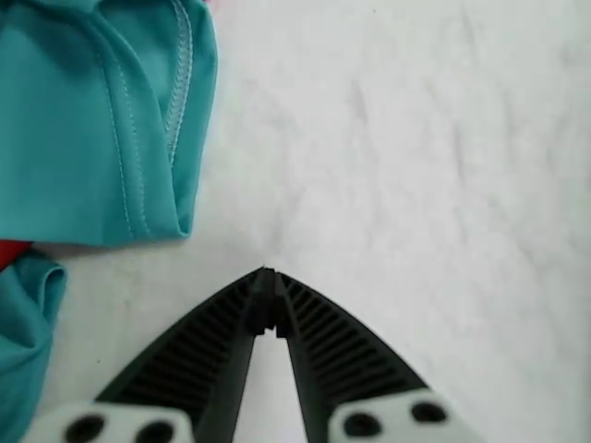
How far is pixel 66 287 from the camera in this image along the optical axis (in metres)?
0.150

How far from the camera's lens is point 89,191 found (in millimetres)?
140

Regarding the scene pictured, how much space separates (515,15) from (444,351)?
12.3cm

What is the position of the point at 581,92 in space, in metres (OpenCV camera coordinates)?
(0.101, -0.045, 0.147)

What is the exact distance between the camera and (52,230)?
134 millimetres

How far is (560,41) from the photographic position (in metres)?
0.150

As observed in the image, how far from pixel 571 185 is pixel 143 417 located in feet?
0.485

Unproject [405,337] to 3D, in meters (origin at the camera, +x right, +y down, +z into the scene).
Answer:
(0.038, 0.039, 0.141)

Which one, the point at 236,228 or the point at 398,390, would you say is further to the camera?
the point at 236,228

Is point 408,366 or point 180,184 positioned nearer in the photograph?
point 408,366

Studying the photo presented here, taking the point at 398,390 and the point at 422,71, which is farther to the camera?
the point at 422,71

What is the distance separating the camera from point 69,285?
0.493ft

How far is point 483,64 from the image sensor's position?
15.0 centimetres

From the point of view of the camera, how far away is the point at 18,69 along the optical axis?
128mm

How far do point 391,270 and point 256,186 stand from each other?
56mm

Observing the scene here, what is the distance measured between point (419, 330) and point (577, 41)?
0.118 metres

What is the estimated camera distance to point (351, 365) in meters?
0.090

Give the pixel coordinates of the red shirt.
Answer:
(10, 251)
